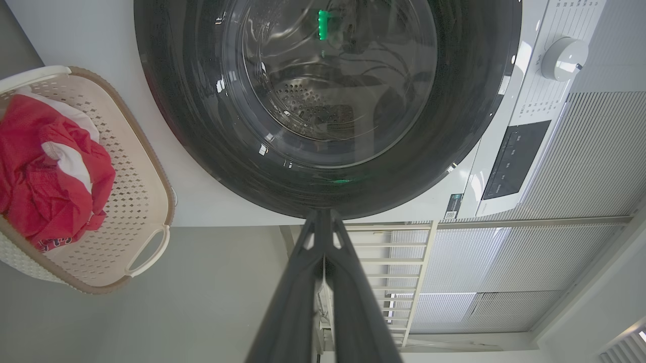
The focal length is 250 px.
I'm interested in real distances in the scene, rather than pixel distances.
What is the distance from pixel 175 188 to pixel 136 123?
5.12 inches

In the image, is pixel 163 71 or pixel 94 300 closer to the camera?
pixel 163 71

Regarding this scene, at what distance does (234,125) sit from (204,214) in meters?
0.196

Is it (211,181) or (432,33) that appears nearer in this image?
(432,33)

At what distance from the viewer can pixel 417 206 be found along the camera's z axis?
494mm

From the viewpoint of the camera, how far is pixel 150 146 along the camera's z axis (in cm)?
41.0

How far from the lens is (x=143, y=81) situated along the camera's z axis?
363mm

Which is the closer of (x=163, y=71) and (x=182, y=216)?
(x=163, y=71)

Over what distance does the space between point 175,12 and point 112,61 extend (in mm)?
141

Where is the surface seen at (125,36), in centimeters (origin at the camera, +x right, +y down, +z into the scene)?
(-28.4, -23.0, 33.3)

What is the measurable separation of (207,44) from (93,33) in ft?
0.552

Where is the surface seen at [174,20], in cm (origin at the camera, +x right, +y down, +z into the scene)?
(-19.2, -22.7, 30.2)

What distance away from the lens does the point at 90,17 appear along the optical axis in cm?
31.9

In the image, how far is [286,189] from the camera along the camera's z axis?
1.483 ft

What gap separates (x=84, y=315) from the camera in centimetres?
46.6

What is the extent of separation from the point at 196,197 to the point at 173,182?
0.159ft

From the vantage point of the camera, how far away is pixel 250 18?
1.140ft

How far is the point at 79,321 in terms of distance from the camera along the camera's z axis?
456 mm

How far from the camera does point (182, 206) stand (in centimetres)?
48.5

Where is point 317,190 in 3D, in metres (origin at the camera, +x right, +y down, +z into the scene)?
(-0.012, -0.010, 0.453)

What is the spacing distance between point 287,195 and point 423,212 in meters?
0.276
